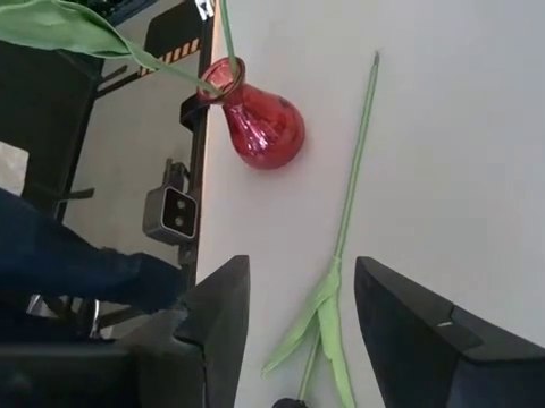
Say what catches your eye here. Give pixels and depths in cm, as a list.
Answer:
- loose black flower [343, 243]: 29.4 cm
- red vase [260, 122]: 31.4 cm

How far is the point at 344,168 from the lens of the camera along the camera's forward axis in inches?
12.54

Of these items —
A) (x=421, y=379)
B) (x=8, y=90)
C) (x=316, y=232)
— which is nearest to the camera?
(x=421, y=379)

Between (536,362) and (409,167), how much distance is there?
26.3 cm

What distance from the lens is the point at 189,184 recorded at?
40.4 centimetres

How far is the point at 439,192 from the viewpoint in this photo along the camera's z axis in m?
0.273

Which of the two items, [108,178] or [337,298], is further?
[108,178]

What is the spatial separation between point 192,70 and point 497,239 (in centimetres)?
189.4

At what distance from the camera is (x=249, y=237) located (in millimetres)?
340

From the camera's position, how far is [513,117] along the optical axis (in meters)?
0.267

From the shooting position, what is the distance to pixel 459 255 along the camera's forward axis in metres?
0.251

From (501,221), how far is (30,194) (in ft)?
7.122

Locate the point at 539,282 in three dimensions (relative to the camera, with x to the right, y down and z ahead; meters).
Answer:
(0.165, 0.049, 0.225)

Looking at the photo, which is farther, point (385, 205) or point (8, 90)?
point (8, 90)

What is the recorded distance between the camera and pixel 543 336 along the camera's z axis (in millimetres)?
214

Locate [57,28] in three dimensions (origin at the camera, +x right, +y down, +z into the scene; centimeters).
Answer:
(-8.4, -6.9, 14.3)

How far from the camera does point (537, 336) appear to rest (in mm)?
215

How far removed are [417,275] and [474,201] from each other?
67 mm
